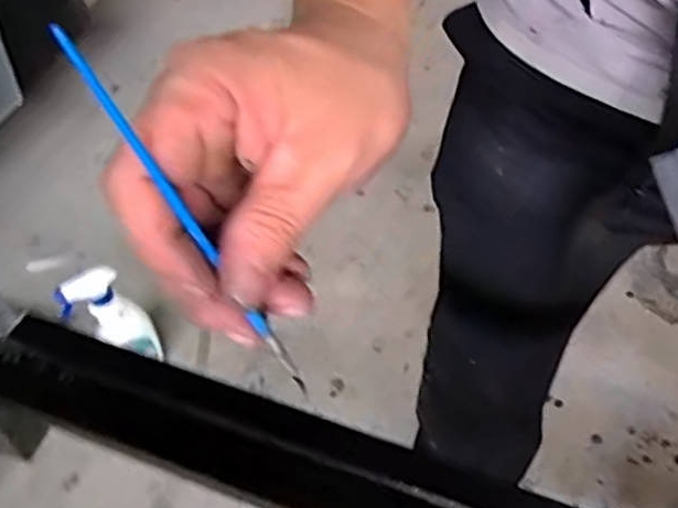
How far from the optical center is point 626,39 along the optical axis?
40.1cm

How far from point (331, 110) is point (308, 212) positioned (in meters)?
0.036

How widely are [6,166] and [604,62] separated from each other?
1.313 metres

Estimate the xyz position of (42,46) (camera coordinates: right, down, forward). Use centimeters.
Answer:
(-61.7, -44.3, 153.8)

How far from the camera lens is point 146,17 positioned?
199.4 centimetres

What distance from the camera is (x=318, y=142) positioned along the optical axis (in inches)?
9.71

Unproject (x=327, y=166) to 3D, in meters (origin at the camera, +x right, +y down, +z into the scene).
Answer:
(-0.003, -0.031, 0.247)

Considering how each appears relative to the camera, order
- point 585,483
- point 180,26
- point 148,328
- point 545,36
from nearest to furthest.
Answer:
point 545,36
point 585,483
point 148,328
point 180,26

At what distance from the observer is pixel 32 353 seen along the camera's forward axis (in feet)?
1.184

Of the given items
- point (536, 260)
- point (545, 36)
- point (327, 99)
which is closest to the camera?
point (327, 99)

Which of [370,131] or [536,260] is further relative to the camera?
[536,260]

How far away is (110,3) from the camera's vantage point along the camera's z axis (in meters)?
1.887

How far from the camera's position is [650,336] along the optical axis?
1.199 m

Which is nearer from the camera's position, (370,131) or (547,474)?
(370,131)

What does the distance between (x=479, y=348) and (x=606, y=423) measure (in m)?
0.633

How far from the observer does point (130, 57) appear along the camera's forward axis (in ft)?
6.245

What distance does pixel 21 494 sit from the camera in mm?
1172

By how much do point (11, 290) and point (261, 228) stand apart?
4.490 feet

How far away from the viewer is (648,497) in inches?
41.84

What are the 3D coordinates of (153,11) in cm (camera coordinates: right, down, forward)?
(-52.1, -69.6, 202.8)

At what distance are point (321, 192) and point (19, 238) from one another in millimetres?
1367

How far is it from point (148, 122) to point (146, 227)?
33 millimetres

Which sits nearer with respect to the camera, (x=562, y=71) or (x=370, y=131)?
(x=370, y=131)
